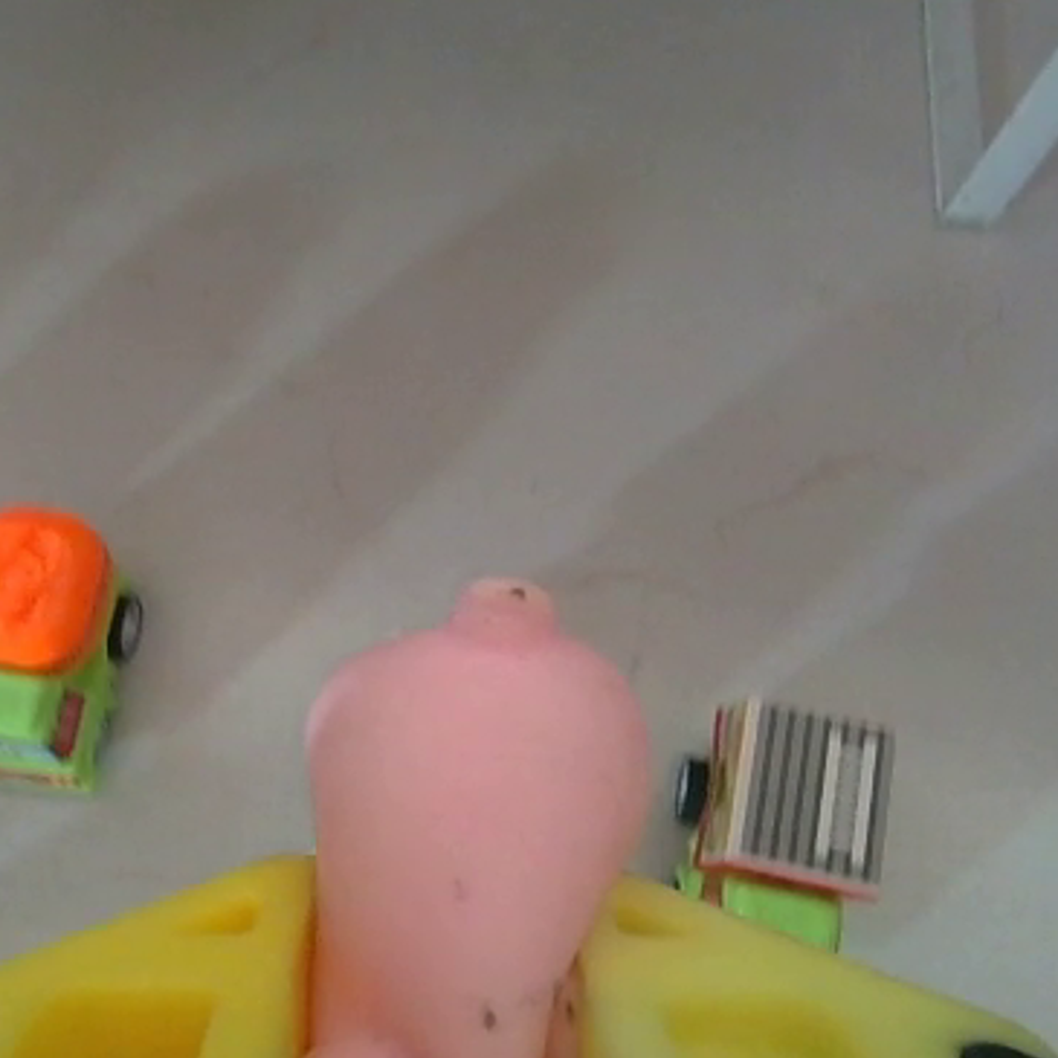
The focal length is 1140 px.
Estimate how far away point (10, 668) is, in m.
0.206
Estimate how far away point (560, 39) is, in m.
0.286
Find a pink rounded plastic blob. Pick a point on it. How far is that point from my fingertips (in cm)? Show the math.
Where the fingertips would meet: at (442, 920), depth ~ 9.4 cm
Pink rounded plastic blob: at (476, 804), depth ~ 7.8 cm
Ahead = object depth - fingertip depth = 7.8 - 9.4 = -1.6 cm
Right of the fingertips ~ 0.2 cm
Down from the fingertips ~ -1.4 cm
Straight-line distance = sqrt(ahead**2 + right**2 + down**2) = sqrt((-1.6)**2 + 0.2**2 + (-1.4)**2) = 2.1 cm
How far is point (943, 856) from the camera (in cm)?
22.0
